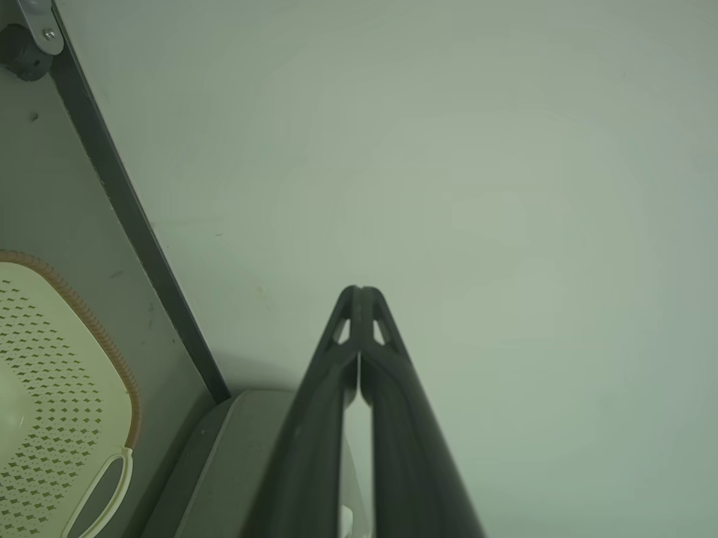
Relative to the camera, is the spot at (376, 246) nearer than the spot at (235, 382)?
Yes
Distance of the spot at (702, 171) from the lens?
50 cm
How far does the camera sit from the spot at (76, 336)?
41 cm
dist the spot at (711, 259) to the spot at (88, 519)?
109 cm
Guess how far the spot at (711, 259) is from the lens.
56 cm
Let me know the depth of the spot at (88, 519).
52 cm
